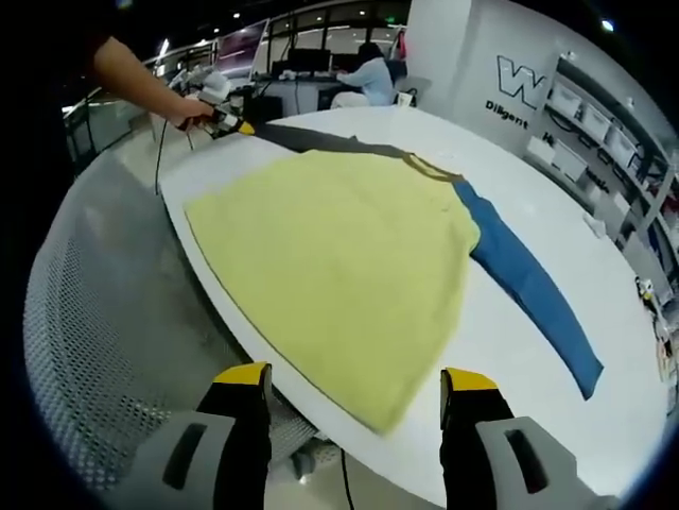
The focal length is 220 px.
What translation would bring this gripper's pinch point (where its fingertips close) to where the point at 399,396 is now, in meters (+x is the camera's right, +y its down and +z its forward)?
(0.027, 0.049, 0.027)

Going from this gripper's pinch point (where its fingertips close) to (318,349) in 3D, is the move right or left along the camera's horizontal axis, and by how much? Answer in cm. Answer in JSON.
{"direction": "left", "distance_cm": 3.8}

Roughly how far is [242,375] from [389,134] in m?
0.634

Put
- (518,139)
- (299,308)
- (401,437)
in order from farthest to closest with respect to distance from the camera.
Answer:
(518,139) → (299,308) → (401,437)

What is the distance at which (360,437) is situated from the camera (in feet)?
0.434

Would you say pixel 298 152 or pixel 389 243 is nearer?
pixel 389 243

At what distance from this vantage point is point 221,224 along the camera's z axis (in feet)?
0.825

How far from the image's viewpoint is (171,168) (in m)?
0.355

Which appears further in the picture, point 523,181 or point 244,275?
point 523,181

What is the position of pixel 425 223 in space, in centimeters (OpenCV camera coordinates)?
(10.0, -5.7, 28.9)

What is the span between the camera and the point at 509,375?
0.167m

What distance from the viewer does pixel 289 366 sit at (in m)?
0.163

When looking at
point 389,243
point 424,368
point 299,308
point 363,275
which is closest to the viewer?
point 424,368

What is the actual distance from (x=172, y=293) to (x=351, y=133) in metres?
0.528

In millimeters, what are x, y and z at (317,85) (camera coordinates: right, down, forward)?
(-323, -1707, 1605)

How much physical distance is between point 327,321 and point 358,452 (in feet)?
0.375

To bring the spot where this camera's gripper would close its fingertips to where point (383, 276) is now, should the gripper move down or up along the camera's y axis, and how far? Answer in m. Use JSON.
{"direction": "up", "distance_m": 0.044}

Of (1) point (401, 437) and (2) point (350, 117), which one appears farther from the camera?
(2) point (350, 117)

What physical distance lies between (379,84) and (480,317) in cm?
223.9

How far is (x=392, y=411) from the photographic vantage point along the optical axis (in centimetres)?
14.7

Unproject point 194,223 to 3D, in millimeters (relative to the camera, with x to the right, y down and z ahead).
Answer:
(-215, -58, 249)

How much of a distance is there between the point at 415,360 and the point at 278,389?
0.379 ft

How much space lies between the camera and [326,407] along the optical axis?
0.145m

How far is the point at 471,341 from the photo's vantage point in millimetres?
191

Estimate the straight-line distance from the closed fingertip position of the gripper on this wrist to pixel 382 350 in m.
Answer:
0.056

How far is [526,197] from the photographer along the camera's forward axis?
45.2 centimetres

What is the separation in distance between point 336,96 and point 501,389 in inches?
93.45
